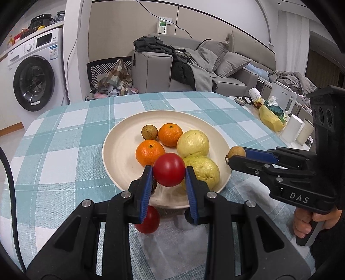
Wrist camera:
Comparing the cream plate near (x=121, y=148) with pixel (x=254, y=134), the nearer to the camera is the cream plate near (x=121, y=148).
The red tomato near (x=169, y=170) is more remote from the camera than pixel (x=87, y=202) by 5.0 centimetres.
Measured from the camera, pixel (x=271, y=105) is 53.9 centimetres away.
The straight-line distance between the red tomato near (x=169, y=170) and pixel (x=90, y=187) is 11.8 centimetres.
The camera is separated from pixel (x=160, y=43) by 79.4 centimetres.
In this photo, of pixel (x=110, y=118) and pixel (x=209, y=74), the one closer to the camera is pixel (x=110, y=118).
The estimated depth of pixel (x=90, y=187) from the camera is 14.6 centimetres.
